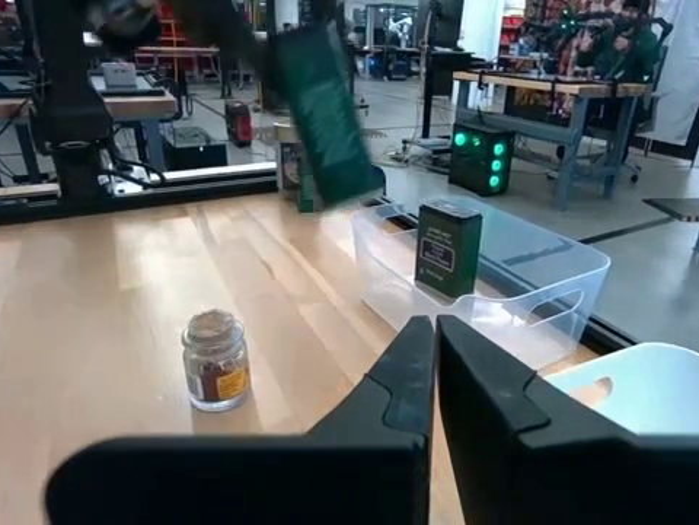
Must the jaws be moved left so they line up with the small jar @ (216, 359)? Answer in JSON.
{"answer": true}

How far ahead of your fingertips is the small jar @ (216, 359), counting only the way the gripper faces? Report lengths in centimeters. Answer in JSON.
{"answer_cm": 16.2}

